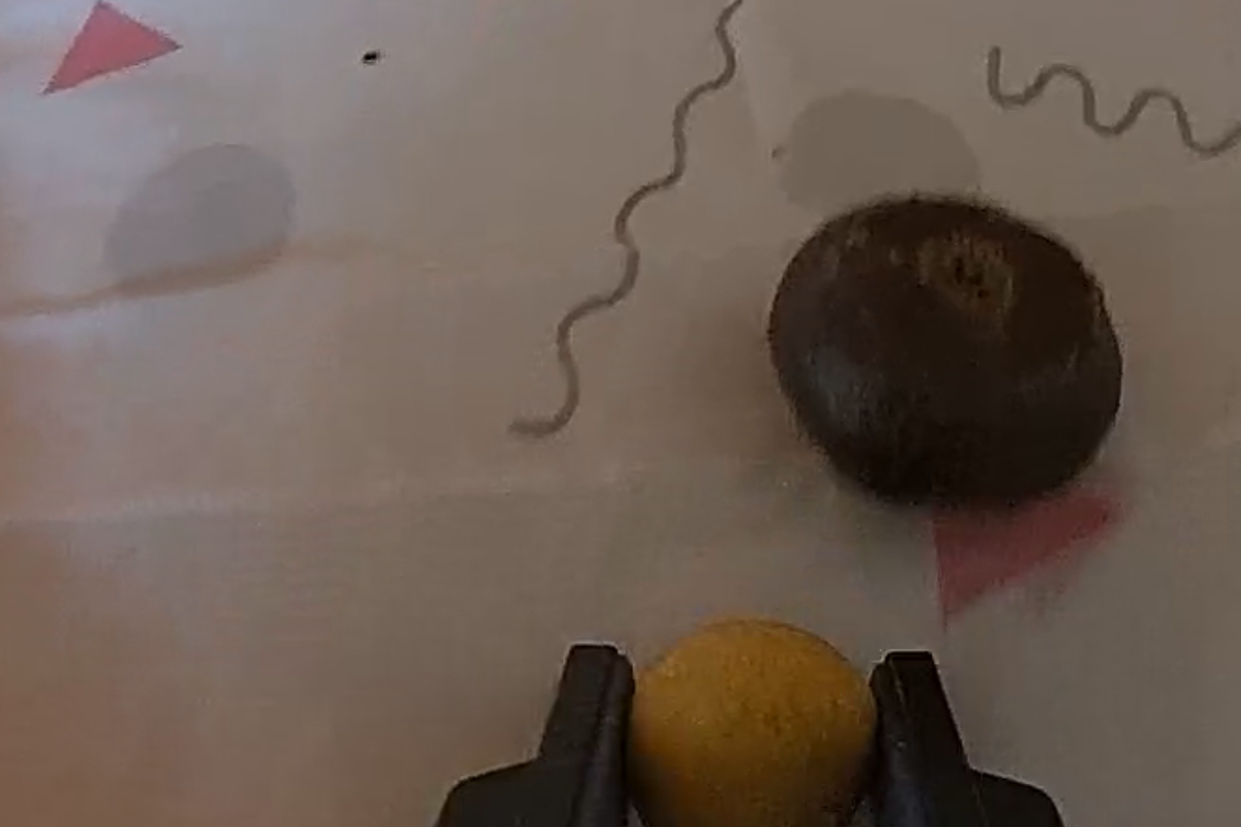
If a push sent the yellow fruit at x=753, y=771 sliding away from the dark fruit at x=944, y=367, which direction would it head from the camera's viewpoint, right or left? Left.
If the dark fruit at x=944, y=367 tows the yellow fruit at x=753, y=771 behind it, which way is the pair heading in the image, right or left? Right.
